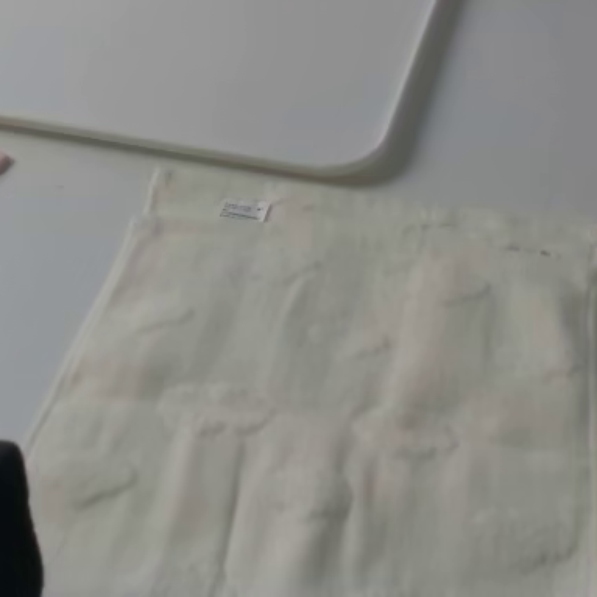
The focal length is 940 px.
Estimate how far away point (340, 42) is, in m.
0.59
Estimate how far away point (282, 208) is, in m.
0.49
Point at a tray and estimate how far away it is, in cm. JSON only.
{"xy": [233, 35], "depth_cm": 59.9}
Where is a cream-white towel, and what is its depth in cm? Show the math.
Position in the image: (334, 398)
Edges: (58, 384), (596, 384)
Size in the image = 596 − 58 = 538 px
Physical size ≈ 23.7 cm
Depth = focal length × physical size ÷ size in the image = 940 × 23.7 ÷ 538 = 41.4 cm
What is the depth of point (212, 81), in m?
0.57
